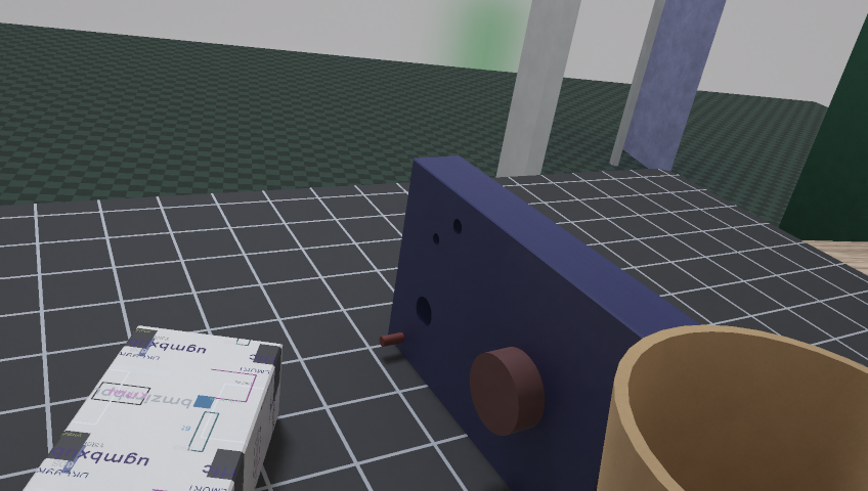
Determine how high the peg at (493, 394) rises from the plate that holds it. 10 millimeters
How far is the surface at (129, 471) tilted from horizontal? 0°
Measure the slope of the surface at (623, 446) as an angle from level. 82°
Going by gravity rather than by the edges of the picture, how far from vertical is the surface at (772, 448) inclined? 8°
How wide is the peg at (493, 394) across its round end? 27 millimeters
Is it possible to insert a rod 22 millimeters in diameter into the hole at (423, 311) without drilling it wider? No
